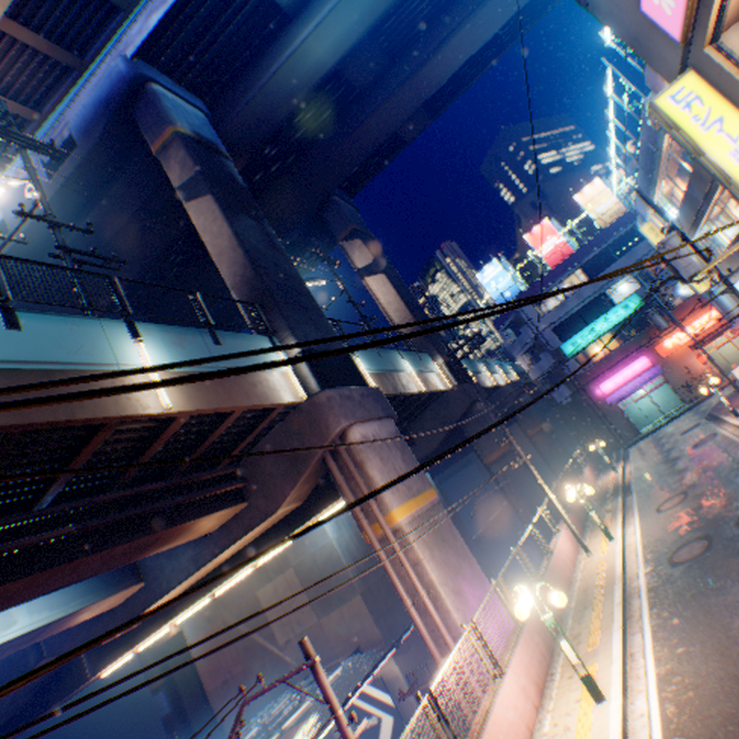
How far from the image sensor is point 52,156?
1422 centimetres

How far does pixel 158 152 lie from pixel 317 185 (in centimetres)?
1206

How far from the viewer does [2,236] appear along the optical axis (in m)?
13.8

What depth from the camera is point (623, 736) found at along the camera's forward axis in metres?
8.33

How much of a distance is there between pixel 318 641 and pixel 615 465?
70.8 ft

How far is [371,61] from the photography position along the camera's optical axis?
25154mm

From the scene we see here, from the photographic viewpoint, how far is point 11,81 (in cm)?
1783

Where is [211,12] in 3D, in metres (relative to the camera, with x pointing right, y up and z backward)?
(-6.69, 15.21, -19.88)

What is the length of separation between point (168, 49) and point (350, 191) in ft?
53.9

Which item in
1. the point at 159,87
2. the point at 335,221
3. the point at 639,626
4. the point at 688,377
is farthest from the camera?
the point at 688,377

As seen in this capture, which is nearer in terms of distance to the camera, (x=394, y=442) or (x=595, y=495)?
(x=394, y=442)

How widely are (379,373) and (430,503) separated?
694 cm

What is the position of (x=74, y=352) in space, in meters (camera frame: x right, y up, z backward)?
(-5.85, 0.41, -10.25)

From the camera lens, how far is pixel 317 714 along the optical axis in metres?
27.2

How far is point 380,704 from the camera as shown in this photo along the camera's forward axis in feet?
80.4

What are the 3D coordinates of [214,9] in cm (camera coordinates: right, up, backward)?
(-655, 1530, -1981)

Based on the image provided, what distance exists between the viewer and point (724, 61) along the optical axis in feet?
24.1

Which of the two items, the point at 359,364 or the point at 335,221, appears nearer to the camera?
the point at 359,364

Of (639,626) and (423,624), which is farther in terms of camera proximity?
(423,624)

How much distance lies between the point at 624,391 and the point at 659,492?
2127 cm

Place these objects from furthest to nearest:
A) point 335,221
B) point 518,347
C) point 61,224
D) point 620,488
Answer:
point 518,347
point 335,221
point 620,488
point 61,224

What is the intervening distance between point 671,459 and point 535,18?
92.7 ft

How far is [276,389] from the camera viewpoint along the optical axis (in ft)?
48.6
